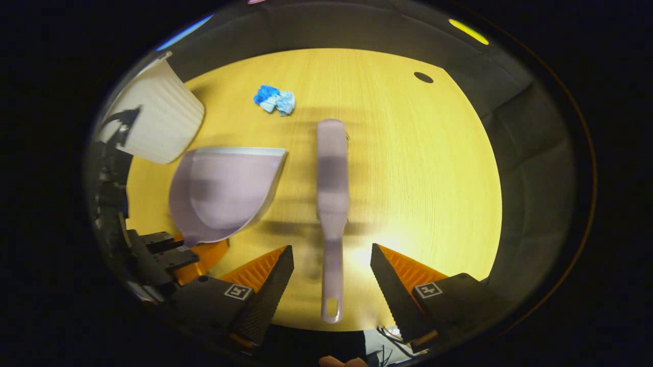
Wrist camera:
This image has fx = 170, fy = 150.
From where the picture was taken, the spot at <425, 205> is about 20.2 centimeters away.
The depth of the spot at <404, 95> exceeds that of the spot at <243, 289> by 17.7 centimeters.
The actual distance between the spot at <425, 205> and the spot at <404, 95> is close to 23.5 centimeters.
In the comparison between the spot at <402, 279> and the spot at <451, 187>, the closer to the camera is the spot at <402, 279>.
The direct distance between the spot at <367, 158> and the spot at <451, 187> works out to 14.8 centimeters.
